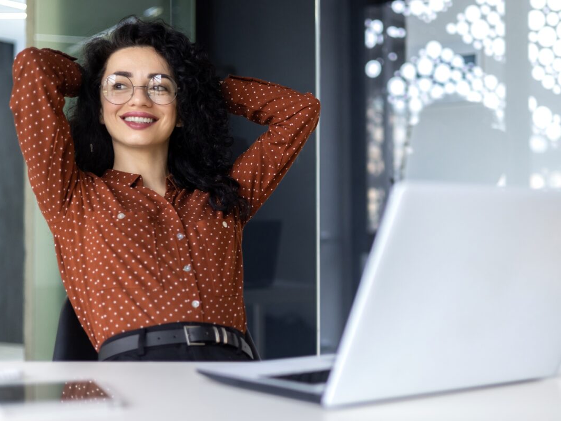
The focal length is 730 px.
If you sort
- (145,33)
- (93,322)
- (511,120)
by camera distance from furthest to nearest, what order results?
1. (511,120)
2. (145,33)
3. (93,322)

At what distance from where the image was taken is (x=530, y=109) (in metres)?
2.91

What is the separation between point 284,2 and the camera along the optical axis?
3789 mm

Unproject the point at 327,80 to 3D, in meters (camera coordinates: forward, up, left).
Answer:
(3.89, 0.69, -0.25)

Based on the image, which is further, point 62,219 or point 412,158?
point 412,158

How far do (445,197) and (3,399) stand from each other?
1.68ft

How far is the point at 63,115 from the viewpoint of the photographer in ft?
6.27

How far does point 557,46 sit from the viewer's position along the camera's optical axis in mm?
2870

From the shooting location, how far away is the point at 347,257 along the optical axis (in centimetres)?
396

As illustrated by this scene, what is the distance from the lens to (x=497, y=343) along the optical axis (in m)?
0.88

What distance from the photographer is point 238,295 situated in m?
1.90

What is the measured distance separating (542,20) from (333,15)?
50.7 inches

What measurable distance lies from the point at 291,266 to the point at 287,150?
5.28 feet

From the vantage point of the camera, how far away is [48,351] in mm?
3186

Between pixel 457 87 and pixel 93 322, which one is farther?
pixel 457 87

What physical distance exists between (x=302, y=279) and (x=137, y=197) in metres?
1.90

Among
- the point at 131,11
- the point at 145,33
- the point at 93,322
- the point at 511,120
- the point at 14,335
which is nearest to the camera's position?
the point at 93,322

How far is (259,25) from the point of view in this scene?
383 centimetres

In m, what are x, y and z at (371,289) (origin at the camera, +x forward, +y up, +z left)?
(0.71, -0.08, -0.09)

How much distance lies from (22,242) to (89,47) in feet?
13.1

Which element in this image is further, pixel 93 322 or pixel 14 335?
pixel 14 335

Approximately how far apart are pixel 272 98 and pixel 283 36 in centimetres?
158

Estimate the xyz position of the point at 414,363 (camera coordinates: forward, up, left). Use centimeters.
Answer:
(81, -17, -15)
